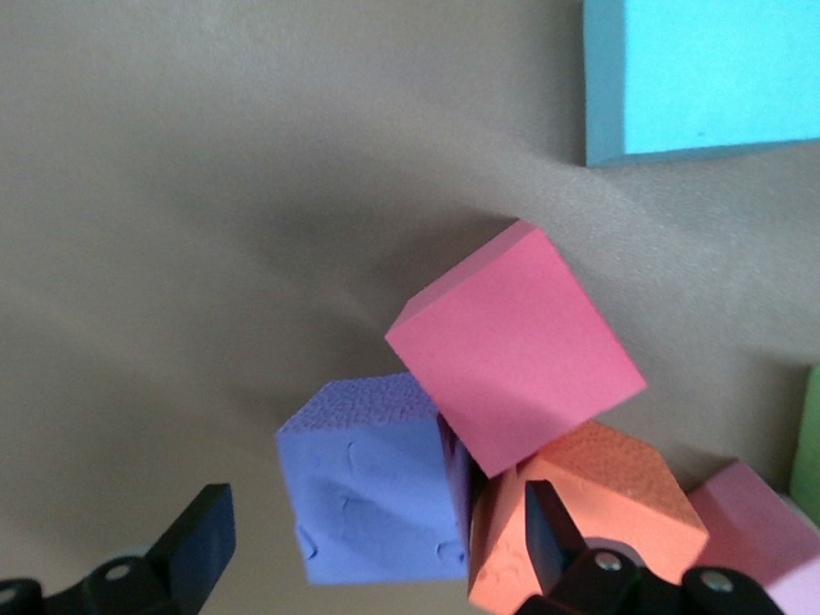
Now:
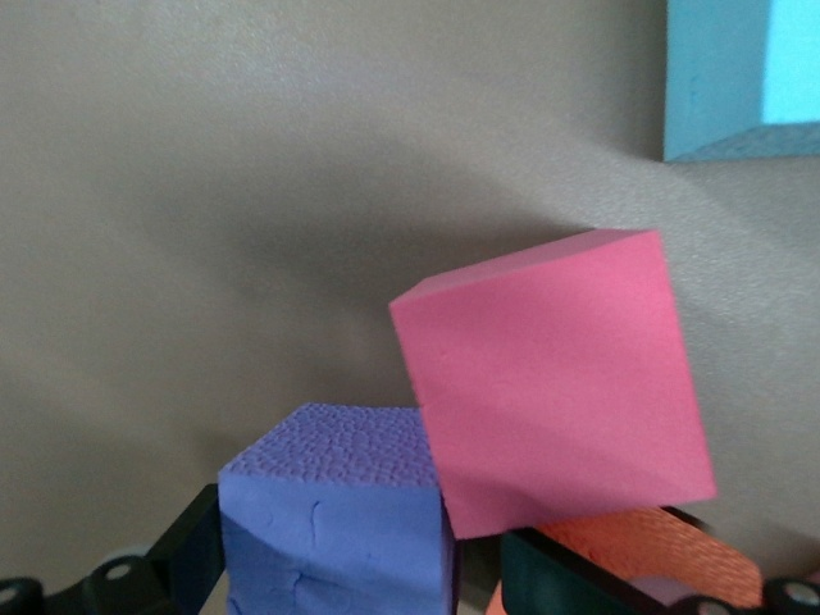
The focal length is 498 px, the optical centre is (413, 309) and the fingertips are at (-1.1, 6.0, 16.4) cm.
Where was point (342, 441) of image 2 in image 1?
[362, 401]
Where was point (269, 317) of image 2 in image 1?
[286, 286]
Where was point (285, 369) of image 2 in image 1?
[303, 333]
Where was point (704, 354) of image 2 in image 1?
[625, 315]
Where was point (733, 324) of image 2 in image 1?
[645, 291]
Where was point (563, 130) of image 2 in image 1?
[508, 143]
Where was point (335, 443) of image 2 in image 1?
[356, 403]
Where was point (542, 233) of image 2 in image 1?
[496, 225]
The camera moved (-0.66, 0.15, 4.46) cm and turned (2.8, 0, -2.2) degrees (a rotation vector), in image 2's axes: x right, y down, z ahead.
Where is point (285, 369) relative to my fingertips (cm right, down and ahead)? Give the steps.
Match in image 1: (303, 333)
Lens distortion: small, but the parallax is too slight for a reliable depth
Depth by eye ~ 18.2 cm
Right of the camera = (x - centre x) * depth / focal length = (285 - 413) * 18.2 / 498 = -4.7 cm
Down from the camera = (y - centre y) * depth / focal length = (369 - 309) * 18.2 / 498 = 2.2 cm
Offset = (right, down, depth) - fingertips = (-4.7, 2.2, 18.2) - (-1.1, 6.0, 16.4) = (-3.6, -3.8, 1.8) cm
Between the fingers? no
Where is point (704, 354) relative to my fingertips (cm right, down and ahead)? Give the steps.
Match in image 1: (625, 315)
Lens distortion: small
Corrected for the turn = (625, 315) rotated by (-2.8, 0, 2.2) degrees = (625, 348)
Shift in x = 625 - 704 = -79 px
Pixels from centre = 625 - 413 = 212 px
Depth = (focal length * move right - pixels from centre * move ahead) / shift = (498 * (-0.66) - 212 * 4.46) / (-79) = (-328.68 - 945.52) / (-79) = -1274.2 / (-79) = 16.1 cm
Right of the camera = (x - centre x) * depth / focal length = (704 - 413) * 16.1 / 498 = 9.4 cm
Down from the camera = (y - centre y) * depth / focal length = (354 - 309) * 16.1 / 498 = 1.5 cm
Offset = (right, down, depth) - fingertips = (9.4, 1.5, 16.1) - (-1.1, 6.0, 16.4) = (10.5, -4.5, -0.3) cm
Between the fingers? no
